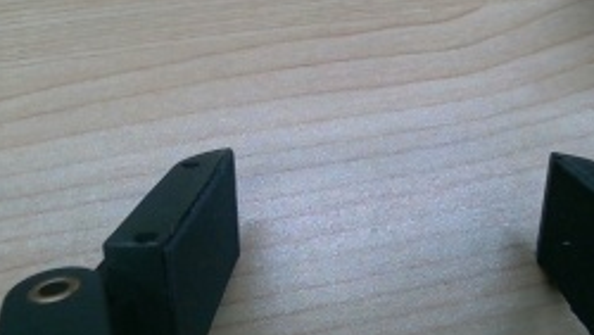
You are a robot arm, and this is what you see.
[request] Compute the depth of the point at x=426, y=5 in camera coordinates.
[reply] 0.140 m
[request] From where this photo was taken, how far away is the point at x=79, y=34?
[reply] 0.143 m
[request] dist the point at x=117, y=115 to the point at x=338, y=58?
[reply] 0.057 m
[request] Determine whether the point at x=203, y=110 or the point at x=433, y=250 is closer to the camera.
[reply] the point at x=433, y=250
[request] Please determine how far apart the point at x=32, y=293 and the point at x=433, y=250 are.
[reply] 0.075 m
